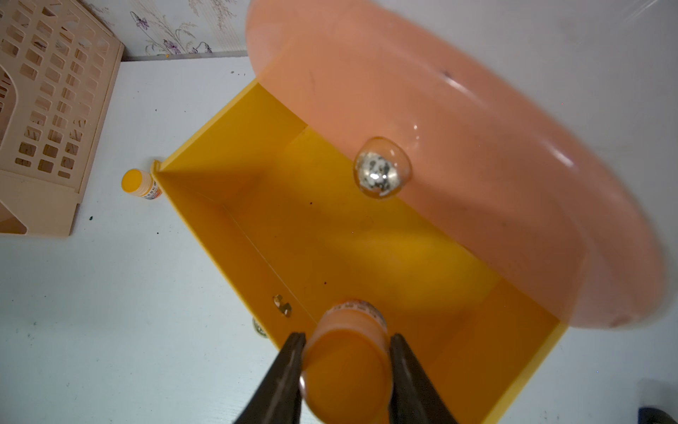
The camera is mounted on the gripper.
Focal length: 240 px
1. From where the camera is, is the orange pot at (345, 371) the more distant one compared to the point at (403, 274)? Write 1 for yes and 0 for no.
0
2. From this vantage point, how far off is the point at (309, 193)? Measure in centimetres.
21.2 cm.
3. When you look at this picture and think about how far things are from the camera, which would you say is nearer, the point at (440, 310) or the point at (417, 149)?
The point at (417, 149).
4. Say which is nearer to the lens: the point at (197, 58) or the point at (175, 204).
The point at (175, 204).
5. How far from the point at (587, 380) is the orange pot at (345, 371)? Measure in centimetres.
33.2 cm.
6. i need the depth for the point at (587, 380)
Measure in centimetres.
24.6 cm.
